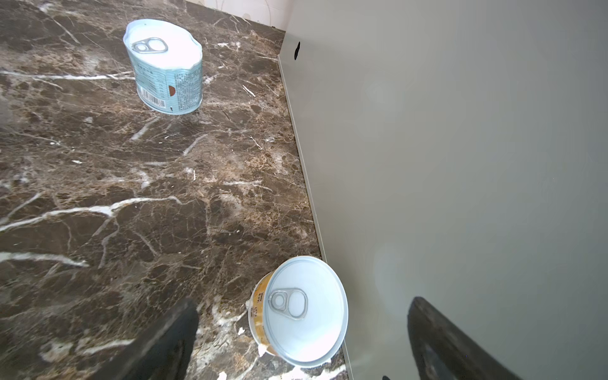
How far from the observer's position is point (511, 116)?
0.103 m

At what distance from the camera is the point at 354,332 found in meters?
0.210

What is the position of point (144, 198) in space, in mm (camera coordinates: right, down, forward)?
(-161, 8, 217)

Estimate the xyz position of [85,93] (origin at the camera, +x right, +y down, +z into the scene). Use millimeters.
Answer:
(-243, -102, 240)

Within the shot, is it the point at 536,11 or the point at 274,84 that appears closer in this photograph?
the point at 536,11

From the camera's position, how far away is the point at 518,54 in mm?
100

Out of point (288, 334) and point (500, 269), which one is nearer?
point (500, 269)

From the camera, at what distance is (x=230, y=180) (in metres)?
0.262

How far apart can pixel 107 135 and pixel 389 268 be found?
1.013 feet

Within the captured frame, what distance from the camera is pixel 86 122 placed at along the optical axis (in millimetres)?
227

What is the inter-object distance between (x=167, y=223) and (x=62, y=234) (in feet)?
0.251

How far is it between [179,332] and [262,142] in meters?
0.252

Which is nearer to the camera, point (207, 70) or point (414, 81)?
point (414, 81)

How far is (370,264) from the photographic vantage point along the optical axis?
190 millimetres

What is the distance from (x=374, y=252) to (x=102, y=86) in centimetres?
34.9

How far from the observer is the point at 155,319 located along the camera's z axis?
181 millimetres

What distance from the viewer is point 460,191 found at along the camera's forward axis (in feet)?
0.407
